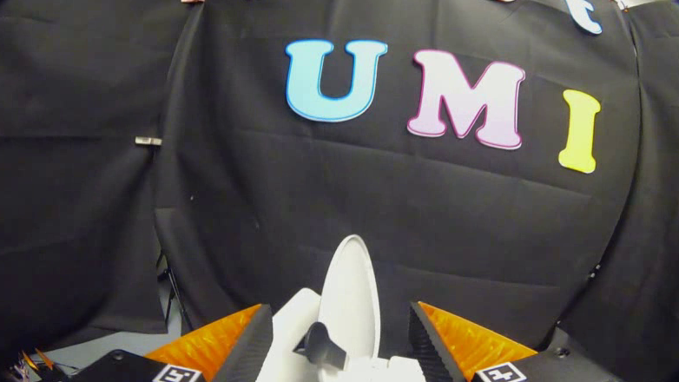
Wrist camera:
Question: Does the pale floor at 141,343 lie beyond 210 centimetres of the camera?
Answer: No

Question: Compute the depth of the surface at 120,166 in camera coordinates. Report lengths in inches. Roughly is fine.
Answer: 32 inches

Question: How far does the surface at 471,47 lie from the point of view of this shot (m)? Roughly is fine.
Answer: 0.71 metres

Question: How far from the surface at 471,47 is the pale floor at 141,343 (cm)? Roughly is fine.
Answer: 214 centimetres

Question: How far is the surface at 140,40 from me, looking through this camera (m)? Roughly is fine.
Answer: 0.66 metres

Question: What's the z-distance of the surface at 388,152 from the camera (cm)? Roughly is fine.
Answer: 87 centimetres

